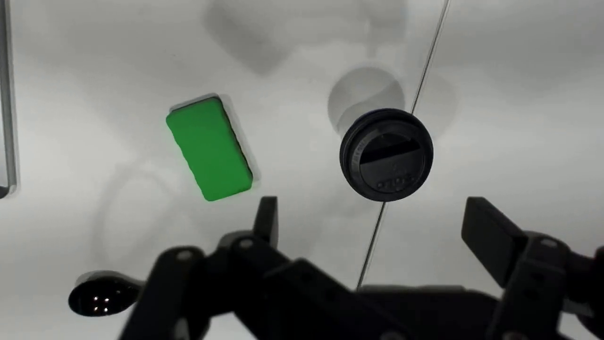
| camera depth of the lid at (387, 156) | 0.279 m |
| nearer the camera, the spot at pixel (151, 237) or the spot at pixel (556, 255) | the spot at pixel (556, 255) |
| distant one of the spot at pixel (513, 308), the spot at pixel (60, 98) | the spot at pixel (60, 98) |
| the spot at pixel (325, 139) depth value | 0.385 m |
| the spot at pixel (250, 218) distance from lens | 0.417 m |
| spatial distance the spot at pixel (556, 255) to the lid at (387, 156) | 0.174 m |
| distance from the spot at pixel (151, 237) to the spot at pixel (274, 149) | 0.186 m |
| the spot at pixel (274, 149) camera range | 0.385 m |
